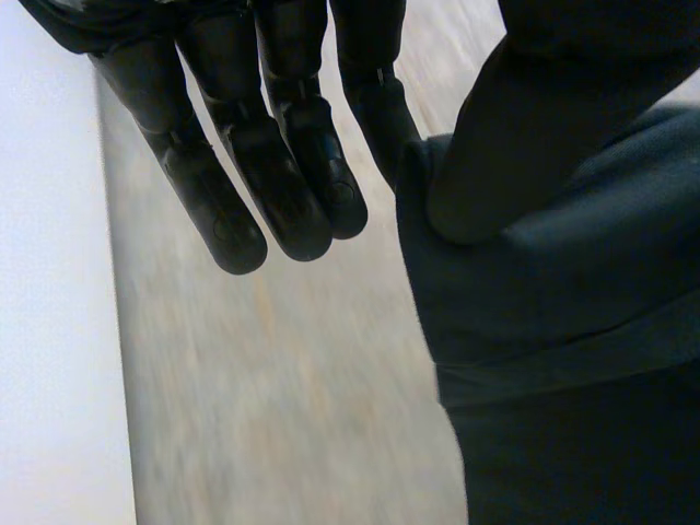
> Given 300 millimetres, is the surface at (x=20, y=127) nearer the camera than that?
no
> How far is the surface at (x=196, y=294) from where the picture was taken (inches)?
about 25.4 inches
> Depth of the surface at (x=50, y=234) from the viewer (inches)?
about 21.6 inches
